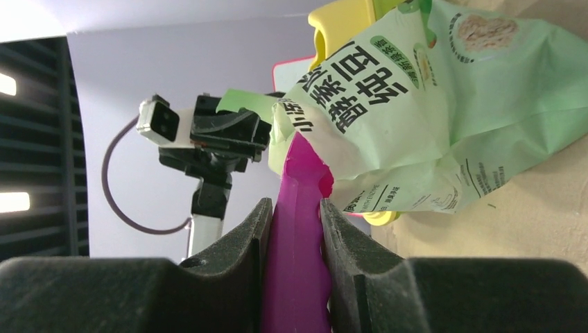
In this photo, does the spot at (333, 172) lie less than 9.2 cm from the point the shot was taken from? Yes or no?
no
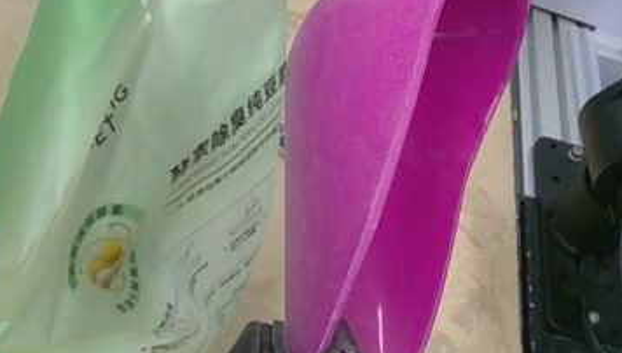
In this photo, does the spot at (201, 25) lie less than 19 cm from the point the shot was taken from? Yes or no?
no
